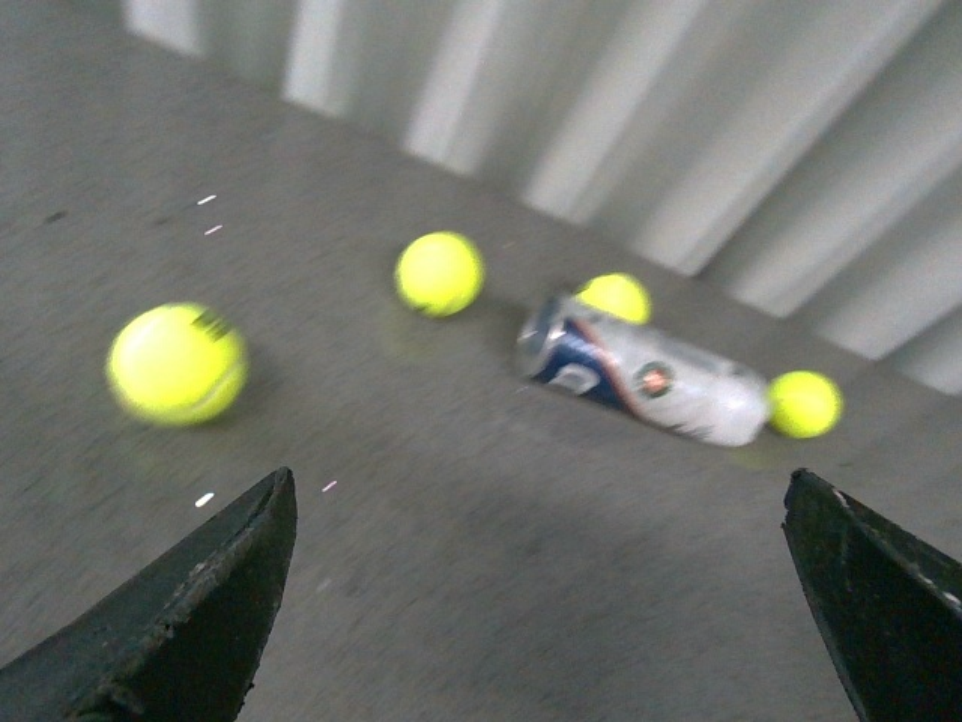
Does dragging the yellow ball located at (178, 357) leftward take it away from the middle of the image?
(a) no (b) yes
(b) yes
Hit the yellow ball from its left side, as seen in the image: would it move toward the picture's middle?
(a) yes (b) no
(a) yes
